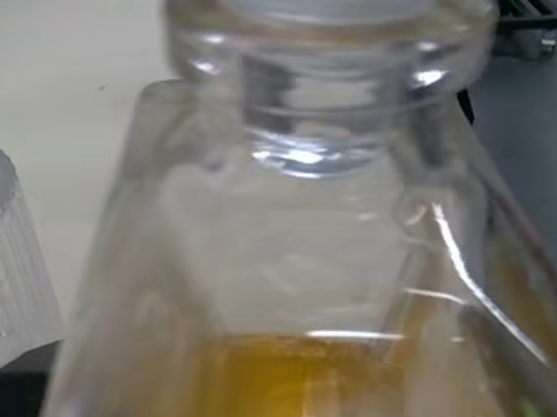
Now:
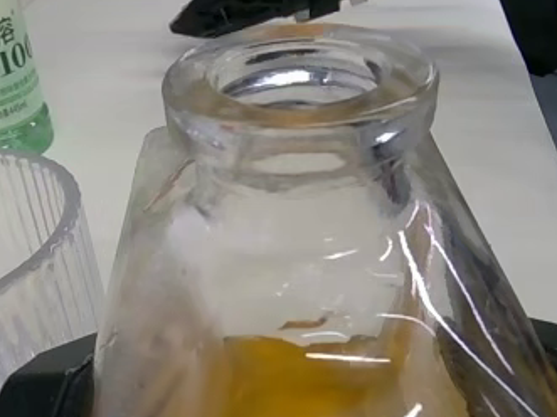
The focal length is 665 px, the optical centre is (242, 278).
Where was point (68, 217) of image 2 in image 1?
[6, 188]
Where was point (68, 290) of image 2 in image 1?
[14, 261]
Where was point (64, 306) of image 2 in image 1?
[12, 279]
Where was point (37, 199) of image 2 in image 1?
out of view
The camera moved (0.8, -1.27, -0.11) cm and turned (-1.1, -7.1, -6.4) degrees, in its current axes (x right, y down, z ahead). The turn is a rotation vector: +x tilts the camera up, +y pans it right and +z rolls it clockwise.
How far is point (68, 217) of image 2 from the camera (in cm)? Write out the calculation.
Same point in image 1: (6, 188)
Lens distortion: small
Corrected for the turn = (6, 188) rotated by (1.1, 7.1, 6.4) degrees = (106, 158)
Shift in y = 158 - 217 = -59 px
Pixels from centre = 158 - 278 = -120 px
Depth = (focal length × move down - pixels from centre × move ahead) / shift = (665 × (-1.27) - (-120) × (-0.11)) / (-59) = (-844.55 - 13.2) / (-59) = -857.75 / (-59) = 14.5 cm
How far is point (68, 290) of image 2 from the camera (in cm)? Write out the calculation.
Same point in image 1: (14, 261)
Lens distortion: small
Corrected for the turn = (14, 261) rotated by (1.1, 7.1, 6.4) degrees = (106, 229)
Shift in y = 229 - 290 = -61 px
Pixels from centre = 229 - 278 = -49 px
Depth = (focal length × move down - pixels from centre × move ahead) / shift = (665 × (-1.27) - (-49) × (-0.11)) / (-61) = (-844.55 - 5.39) / (-61) = -849.94 / (-61) = 13.9 cm
